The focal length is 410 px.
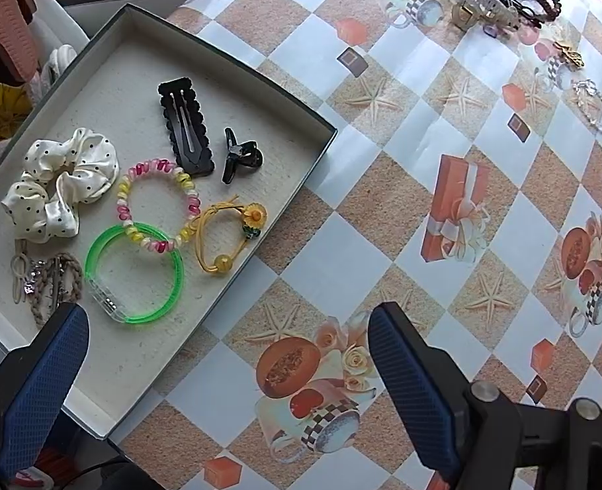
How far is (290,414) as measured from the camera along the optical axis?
1.001 feet

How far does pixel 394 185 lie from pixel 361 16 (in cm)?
16.4

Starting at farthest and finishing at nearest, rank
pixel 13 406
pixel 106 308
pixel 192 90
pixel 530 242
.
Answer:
pixel 530 242, pixel 192 90, pixel 106 308, pixel 13 406

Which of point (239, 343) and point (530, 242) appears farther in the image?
point (530, 242)

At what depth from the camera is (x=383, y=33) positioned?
34.1 centimetres

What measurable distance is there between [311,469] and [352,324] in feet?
0.417

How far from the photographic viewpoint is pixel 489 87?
351mm

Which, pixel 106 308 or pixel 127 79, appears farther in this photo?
pixel 127 79

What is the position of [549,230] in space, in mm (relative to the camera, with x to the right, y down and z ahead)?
(245, -6, 345)

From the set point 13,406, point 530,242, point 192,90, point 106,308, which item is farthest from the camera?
point 530,242

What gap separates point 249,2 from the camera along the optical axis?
0.327 m

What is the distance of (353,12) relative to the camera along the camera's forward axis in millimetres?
339

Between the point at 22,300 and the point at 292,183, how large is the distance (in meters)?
0.247

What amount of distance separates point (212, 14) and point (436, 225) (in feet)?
0.892

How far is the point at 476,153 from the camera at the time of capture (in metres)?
0.342

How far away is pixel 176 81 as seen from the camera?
0.295 metres

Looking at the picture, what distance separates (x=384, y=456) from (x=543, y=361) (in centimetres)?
17.4

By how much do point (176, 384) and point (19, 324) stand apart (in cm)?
14.5

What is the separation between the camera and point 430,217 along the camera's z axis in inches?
13.06

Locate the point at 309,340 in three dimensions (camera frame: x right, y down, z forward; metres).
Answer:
(0.008, 0.074, 0.312)

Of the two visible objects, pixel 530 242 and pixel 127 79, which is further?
pixel 530 242

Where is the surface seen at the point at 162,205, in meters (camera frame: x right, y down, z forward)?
(-0.107, -0.030, 0.301)

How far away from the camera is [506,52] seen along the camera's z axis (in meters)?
0.359
